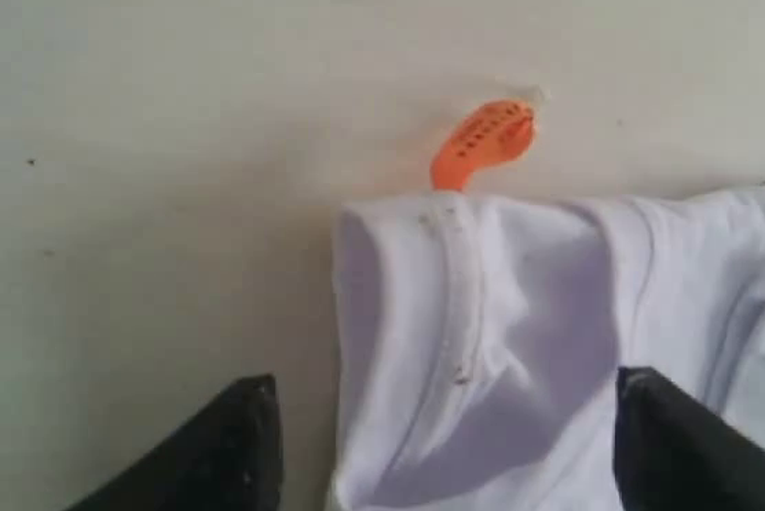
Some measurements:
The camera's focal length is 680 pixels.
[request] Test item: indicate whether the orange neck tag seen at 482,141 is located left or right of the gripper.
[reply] right
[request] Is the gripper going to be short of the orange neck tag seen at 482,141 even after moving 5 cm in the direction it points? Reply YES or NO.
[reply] YES
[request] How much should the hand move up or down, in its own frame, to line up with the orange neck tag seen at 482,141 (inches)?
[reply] up by 1.3 in
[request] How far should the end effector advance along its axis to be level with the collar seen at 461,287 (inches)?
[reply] ~1.4 in
